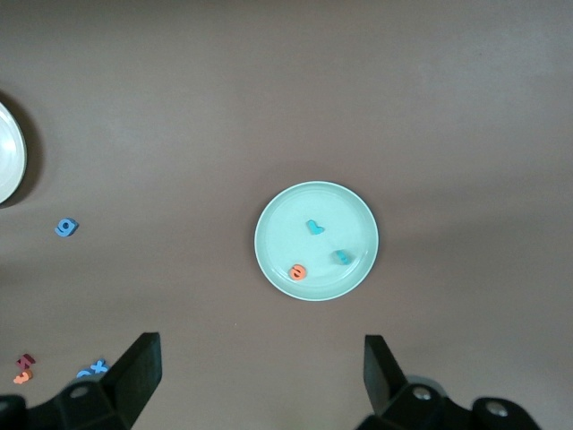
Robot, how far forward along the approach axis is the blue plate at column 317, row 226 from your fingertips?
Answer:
The blue plate at column 317, row 226 is 0.408 m ahead.
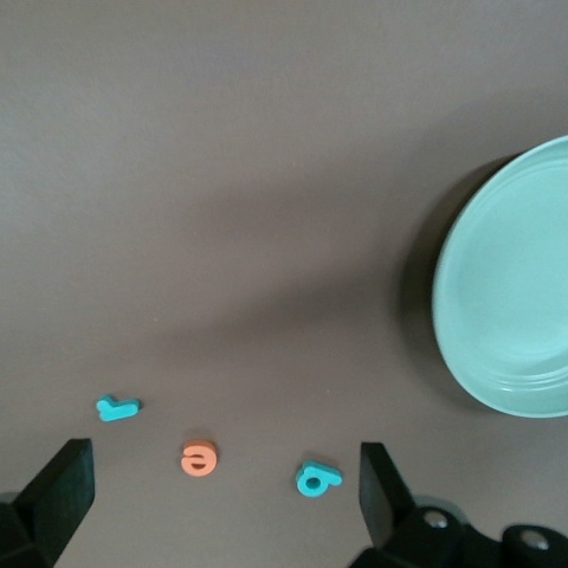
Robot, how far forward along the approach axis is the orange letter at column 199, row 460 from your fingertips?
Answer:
The orange letter at column 199, row 460 is 0.154 m ahead.
